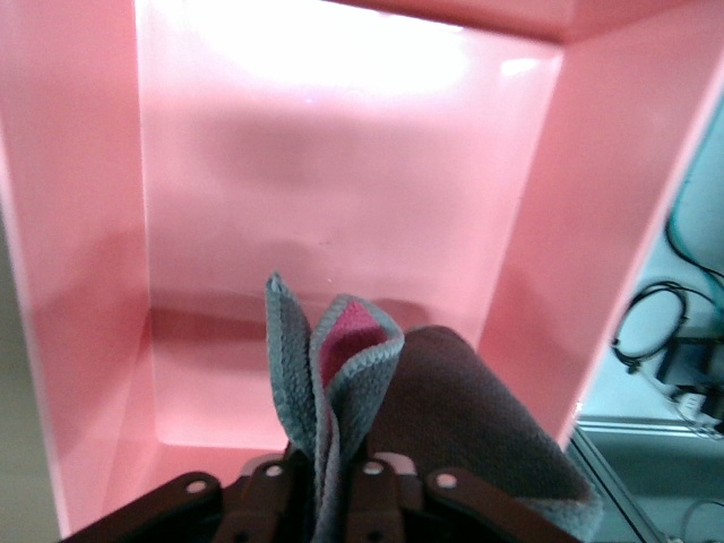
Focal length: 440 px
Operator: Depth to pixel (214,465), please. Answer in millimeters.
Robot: approx. 306 mm
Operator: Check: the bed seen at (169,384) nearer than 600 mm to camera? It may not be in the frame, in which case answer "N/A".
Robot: N/A
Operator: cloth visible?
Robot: yes
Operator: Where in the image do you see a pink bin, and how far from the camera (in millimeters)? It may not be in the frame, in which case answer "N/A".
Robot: (339,170), 246 mm
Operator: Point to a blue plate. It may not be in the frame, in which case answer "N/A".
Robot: N/A
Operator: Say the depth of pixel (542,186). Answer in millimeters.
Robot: approx. 248 mm
